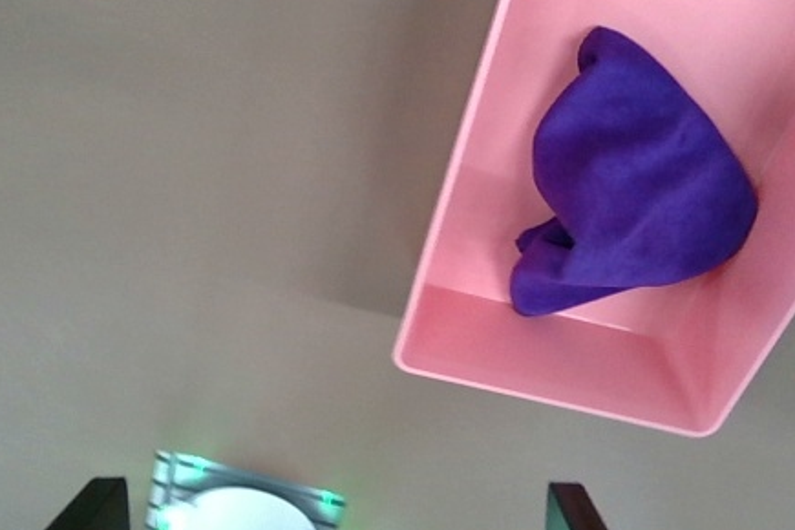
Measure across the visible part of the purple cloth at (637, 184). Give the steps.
Actual size ≈ 16.2 cm
Opposite edges: (532, 167), (757, 204)
Apparent size = √((757 − 532)² + (204 − 167)²) = 228 px
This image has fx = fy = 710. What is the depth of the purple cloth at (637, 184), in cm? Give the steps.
Depth = focal length × actual size / apparent size = 710 × 16.2 / 228 = 50.4 cm
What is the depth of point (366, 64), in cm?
48.9
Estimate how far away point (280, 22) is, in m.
0.478
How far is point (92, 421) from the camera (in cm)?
69.6
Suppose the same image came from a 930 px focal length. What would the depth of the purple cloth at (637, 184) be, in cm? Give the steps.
Depth = focal length × actual size / apparent size = 930 × 16.2 / 228 = 66.1 cm
